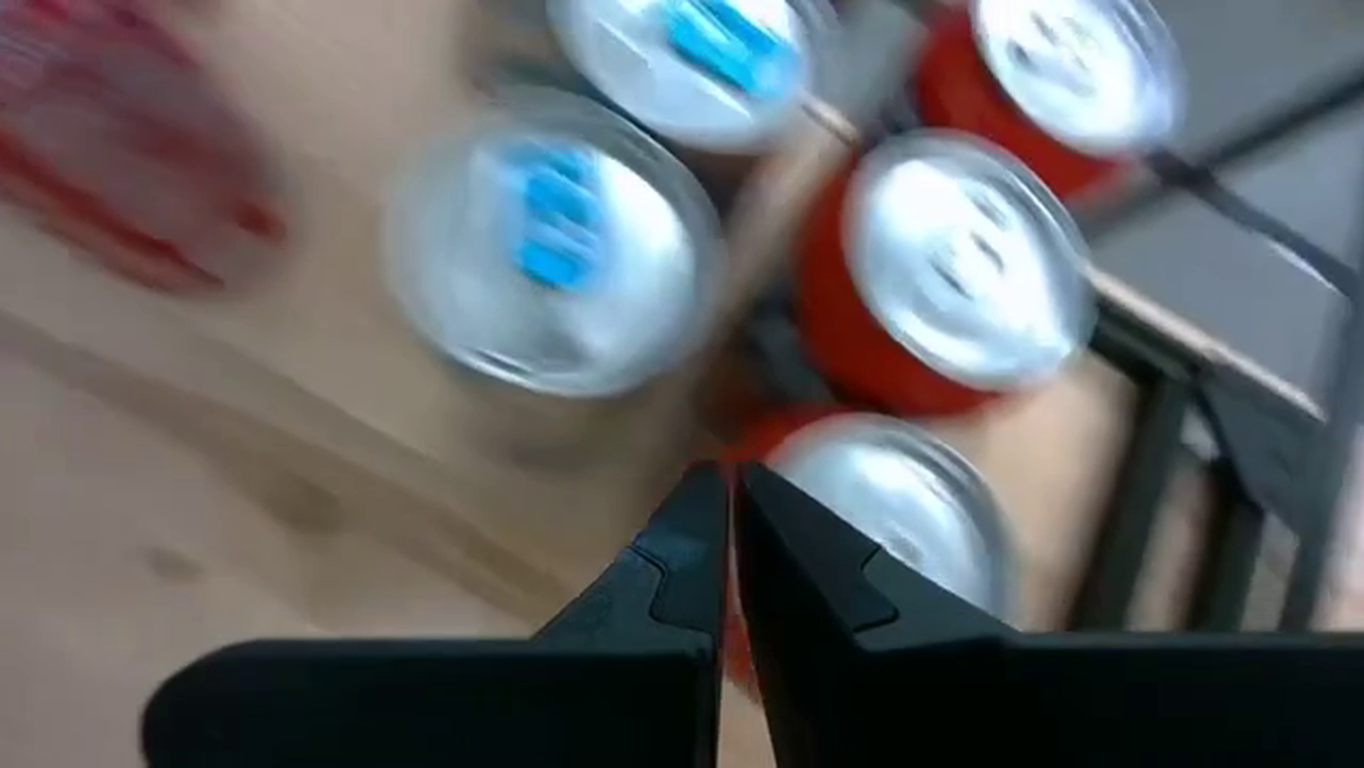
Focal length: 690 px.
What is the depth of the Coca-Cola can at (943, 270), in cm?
15.4
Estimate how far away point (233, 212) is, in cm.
19.8
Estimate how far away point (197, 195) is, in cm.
18.2
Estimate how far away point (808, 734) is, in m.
0.069
